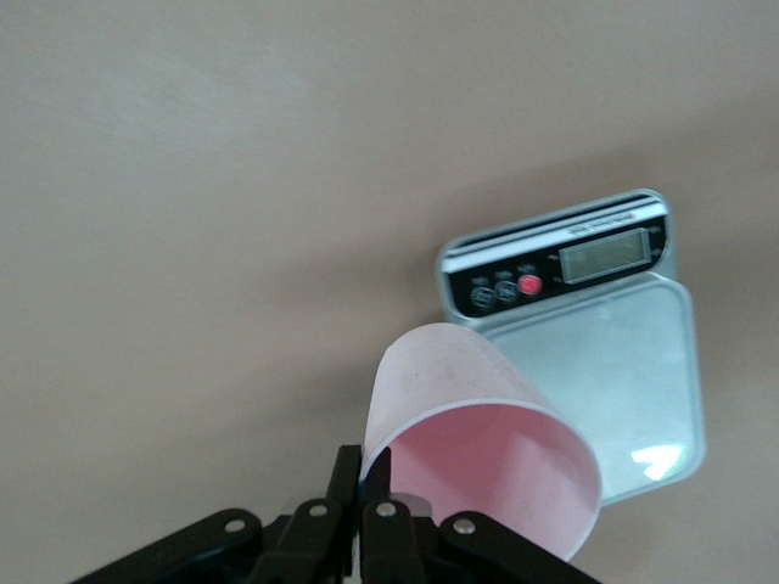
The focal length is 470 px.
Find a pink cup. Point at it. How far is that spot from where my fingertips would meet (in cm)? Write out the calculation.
Where the fingertips would meet: pixel (363, 475), depth ≈ 16.4 cm
Pink cup: pixel (481, 450), depth ≈ 20.0 cm
Forward = object depth - fingertip depth = 20.0 - 16.4 = 3.6 cm
Right of the fingertips ≈ 4.8 cm
Down from the fingertips ≈ 0.3 cm
Distance = √(forward² + right² + down²) = √(3.6² + 4.8² + 0.3²) = 6.0 cm
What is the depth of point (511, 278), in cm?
28.2
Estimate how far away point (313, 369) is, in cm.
30.1
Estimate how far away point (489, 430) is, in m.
0.203
